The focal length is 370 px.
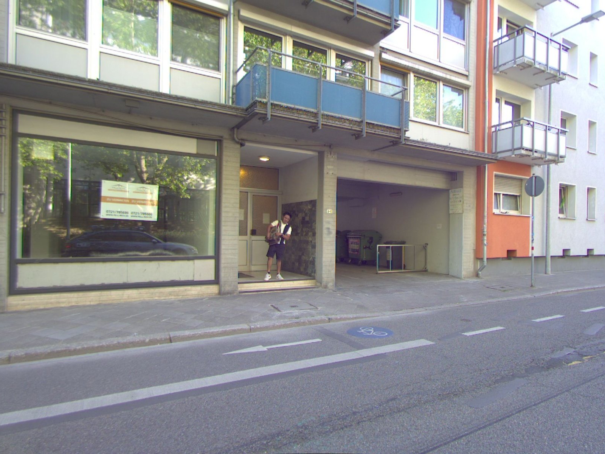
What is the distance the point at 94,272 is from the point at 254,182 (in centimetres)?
514

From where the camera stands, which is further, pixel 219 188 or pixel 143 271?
pixel 219 188

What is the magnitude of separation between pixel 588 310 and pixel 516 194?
723cm

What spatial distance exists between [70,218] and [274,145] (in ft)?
48.2

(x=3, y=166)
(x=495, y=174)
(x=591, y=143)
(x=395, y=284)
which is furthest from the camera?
(x=591, y=143)

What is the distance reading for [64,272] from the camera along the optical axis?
705 centimetres

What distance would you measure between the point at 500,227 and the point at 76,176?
16267 millimetres

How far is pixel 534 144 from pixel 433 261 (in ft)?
16.0

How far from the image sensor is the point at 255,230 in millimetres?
11257

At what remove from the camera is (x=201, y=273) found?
8.14 meters

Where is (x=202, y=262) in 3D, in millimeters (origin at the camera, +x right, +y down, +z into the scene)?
(-2161, 741, 8185)

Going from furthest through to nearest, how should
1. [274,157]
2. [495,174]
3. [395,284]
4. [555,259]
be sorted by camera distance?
[555,259] → [495,174] → [274,157] → [395,284]

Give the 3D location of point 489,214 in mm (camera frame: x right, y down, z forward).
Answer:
(6316, -418, 12252)

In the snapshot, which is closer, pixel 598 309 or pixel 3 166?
pixel 3 166

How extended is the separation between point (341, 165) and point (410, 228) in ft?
16.8

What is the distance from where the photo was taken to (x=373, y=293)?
885 cm

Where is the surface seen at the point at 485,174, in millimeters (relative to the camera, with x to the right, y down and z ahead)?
(6131, -1683, 12159)

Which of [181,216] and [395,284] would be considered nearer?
[395,284]

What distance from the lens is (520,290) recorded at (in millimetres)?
9818

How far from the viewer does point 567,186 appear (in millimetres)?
14826

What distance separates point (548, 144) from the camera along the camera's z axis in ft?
39.3

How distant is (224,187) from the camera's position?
327 inches

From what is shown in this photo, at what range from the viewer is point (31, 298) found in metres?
6.83
